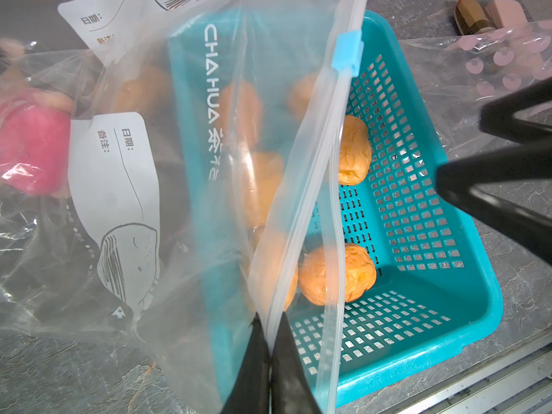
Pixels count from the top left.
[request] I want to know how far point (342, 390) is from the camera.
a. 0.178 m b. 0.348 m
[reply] a.
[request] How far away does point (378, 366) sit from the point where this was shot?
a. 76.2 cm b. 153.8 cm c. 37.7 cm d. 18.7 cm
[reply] d.
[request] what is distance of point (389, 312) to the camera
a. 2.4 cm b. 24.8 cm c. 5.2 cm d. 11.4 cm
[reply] b.
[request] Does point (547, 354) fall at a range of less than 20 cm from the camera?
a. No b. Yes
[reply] a.
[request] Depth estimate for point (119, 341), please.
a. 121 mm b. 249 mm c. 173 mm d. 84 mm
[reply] b.
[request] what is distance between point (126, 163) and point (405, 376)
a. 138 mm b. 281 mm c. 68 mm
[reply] b.
